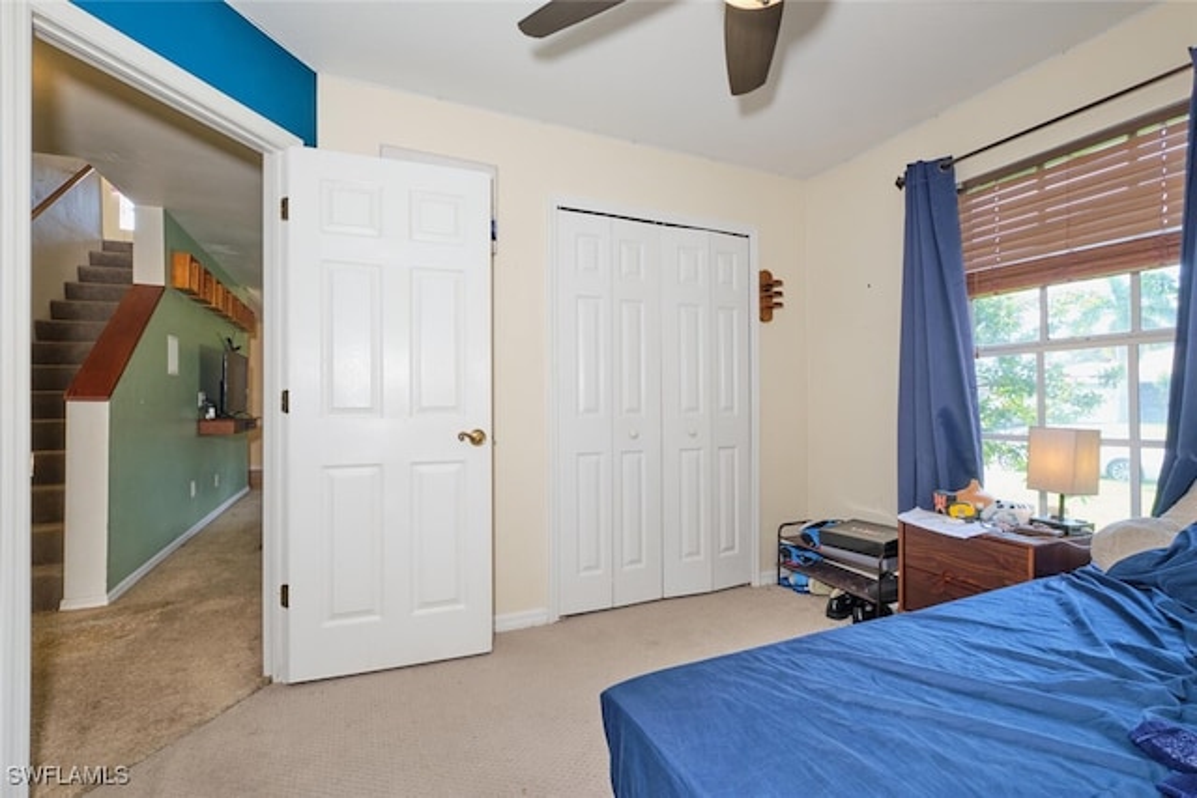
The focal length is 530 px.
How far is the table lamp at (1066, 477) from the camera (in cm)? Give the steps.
Edge pixels: (1063, 427), (1063, 532)
Physical span ~ 38.8 cm
Span in pixels = 532 - 427 = 105 px
Depth = focal length * physical span / span in pixels = 530 * 38.8 / 105 = 195.8 cm
